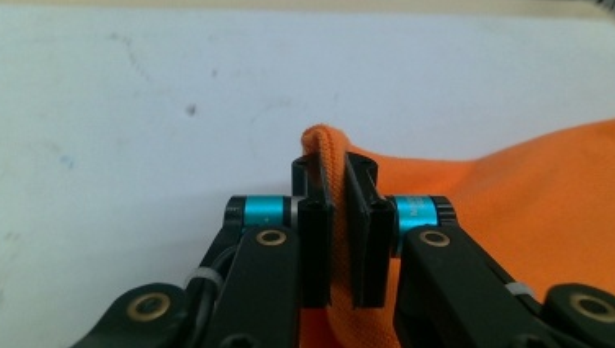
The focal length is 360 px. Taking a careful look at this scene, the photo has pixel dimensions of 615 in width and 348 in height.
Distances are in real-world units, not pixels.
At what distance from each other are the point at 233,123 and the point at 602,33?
45.5 centimetres

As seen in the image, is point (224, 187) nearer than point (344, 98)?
Yes

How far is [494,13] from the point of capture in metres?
0.360

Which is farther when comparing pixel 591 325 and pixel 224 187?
pixel 224 187

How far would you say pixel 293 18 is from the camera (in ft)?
0.835

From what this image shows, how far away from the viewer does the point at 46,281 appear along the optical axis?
11.4cm

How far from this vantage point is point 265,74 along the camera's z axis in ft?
0.684

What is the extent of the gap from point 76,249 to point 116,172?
3.5 cm

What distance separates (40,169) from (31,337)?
0.214 feet

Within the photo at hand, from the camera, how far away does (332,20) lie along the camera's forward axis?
267 millimetres

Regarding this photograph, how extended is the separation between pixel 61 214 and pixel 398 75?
0.683ft

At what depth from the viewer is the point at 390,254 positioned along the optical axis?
0.279 feet

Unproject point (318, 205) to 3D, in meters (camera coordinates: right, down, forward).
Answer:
(0.002, 0.007, 0.085)

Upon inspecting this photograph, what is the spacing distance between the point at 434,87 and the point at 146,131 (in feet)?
0.612

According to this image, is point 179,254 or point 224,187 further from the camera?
point 224,187

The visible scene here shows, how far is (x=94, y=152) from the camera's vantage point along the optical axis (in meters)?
0.148

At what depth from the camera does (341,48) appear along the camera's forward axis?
0.809 ft

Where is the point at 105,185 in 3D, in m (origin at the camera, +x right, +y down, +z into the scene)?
(-0.081, 0.005, 0.140)

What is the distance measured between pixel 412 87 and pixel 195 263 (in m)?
0.181

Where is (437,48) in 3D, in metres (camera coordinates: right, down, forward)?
(0.102, -0.099, 0.282)

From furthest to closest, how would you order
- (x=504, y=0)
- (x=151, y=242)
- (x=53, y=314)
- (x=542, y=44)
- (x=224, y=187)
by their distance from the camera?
(x=504, y=0), (x=542, y=44), (x=224, y=187), (x=151, y=242), (x=53, y=314)

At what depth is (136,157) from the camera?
152 millimetres

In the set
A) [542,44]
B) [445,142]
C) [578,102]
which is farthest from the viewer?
[542,44]
